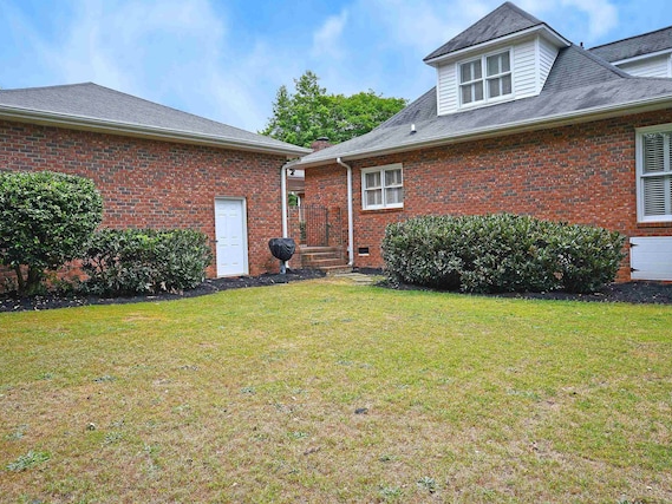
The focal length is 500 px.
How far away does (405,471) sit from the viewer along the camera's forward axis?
2.40m

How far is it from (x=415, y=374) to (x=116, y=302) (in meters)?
5.97

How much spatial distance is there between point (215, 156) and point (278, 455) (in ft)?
32.4

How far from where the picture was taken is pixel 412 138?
41.1 feet

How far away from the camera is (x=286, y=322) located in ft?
20.2

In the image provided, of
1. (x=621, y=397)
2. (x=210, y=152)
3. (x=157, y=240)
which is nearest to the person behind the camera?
(x=621, y=397)

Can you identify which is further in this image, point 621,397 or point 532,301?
point 532,301

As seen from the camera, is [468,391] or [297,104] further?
[297,104]

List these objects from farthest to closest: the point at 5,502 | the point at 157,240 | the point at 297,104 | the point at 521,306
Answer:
the point at 297,104, the point at 157,240, the point at 521,306, the point at 5,502

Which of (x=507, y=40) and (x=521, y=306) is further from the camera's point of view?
(x=507, y=40)

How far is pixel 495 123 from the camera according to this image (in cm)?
1099

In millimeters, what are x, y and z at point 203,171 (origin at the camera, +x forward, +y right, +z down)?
(11368, -3010, -1829)

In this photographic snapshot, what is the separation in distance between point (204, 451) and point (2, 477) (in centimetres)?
93

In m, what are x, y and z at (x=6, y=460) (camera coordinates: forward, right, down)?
(2.58, -1.69, 1.07)

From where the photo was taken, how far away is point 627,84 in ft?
33.1

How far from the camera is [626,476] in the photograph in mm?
2291

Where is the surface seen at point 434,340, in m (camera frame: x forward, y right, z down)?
(5.01, 0.99, 0.90)

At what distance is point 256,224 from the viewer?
492 inches

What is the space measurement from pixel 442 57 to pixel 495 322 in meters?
9.79

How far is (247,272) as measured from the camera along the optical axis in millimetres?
12417

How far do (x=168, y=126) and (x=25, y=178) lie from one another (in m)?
3.52

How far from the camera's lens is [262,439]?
2785 mm

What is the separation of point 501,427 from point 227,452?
5.07ft
